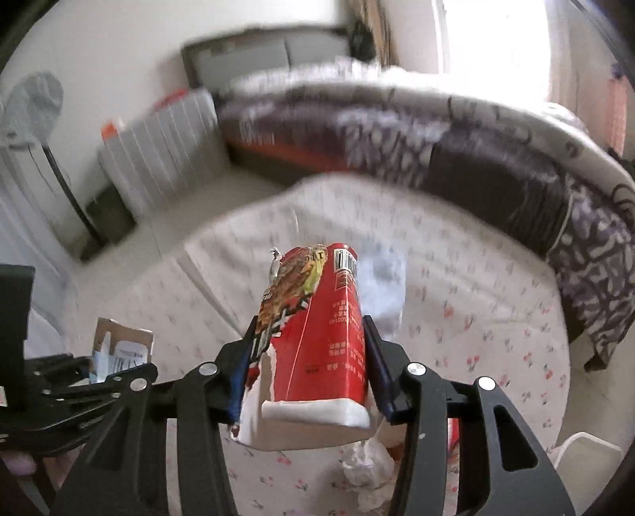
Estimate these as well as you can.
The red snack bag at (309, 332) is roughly 44mm across.
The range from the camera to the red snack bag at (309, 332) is 91mm.
